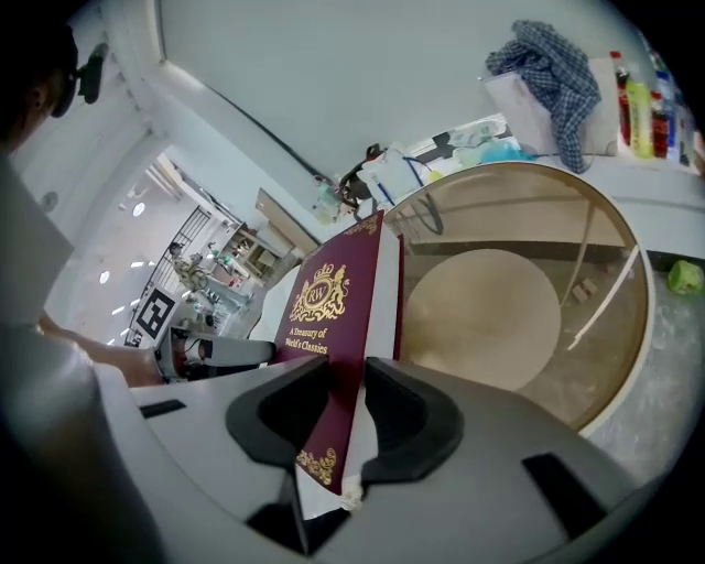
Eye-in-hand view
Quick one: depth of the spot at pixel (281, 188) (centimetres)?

113.7cm

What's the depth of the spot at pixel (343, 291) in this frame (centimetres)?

13.1cm

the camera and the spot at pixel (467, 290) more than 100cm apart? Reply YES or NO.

NO

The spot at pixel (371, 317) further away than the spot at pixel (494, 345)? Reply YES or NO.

NO

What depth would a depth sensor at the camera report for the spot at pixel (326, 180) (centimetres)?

115.8cm

